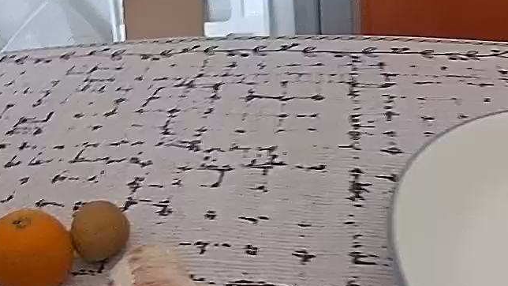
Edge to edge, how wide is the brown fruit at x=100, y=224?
The brown fruit at x=100, y=224 has a width of 2.6 centimeters.

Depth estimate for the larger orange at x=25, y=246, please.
In this image, the depth of the larger orange at x=25, y=246 is roughly 23.7 centimeters.

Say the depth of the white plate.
From the viewpoint of this photo, the white plate is 23.2 centimeters away.

